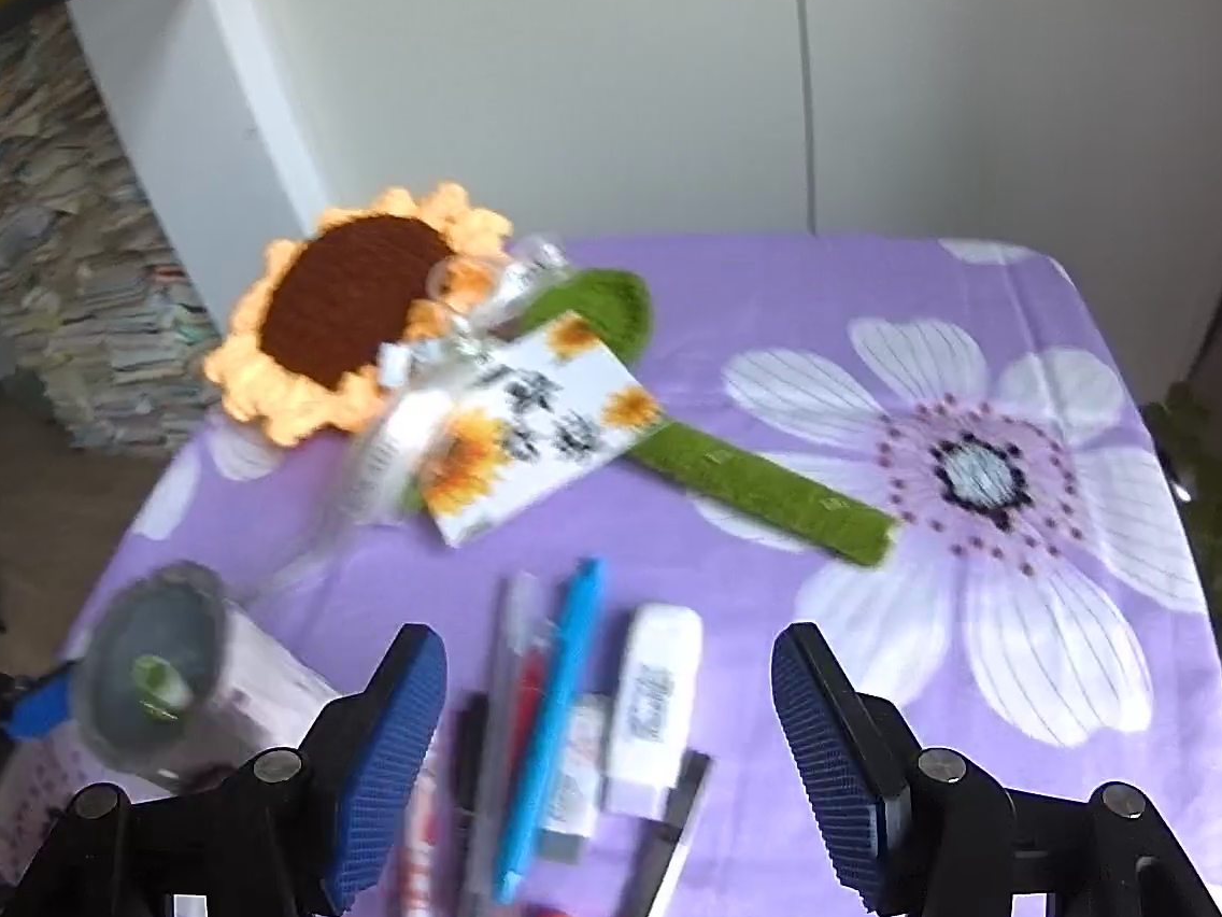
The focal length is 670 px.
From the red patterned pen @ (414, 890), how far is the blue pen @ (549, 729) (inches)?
roughly 3.0 in

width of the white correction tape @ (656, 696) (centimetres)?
roughly 2.8 cm

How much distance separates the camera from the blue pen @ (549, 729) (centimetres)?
Roughly 21.9 cm from the viewpoint.

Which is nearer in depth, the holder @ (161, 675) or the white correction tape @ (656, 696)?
The holder is closest.

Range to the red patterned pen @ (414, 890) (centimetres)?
Estimated at 18.5 cm.

